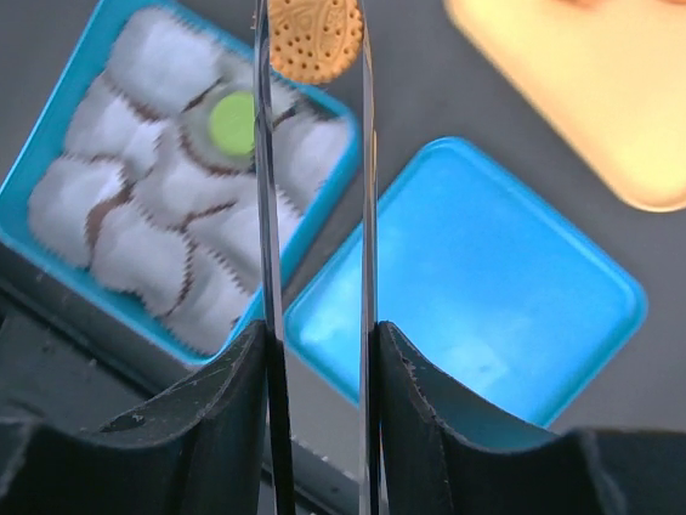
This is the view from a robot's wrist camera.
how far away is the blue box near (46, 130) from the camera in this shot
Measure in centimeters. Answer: around 30.6 cm
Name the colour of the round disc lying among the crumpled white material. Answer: The round disc is green.
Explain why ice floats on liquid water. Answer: Ice floats because water expands as it freezes, making ice less dense than liquid water.
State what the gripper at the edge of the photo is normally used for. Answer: A gripper is normally used for grasping, lifting and moving objects.
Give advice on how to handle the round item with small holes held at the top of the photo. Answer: Hold it gently by its edges with light, even pressure, in case it is fragile and cracks or crumbles.
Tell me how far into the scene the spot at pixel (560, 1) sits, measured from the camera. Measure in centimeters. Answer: around 31.7 cm
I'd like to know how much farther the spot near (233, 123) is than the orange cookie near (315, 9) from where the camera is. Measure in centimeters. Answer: around 17.3 cm
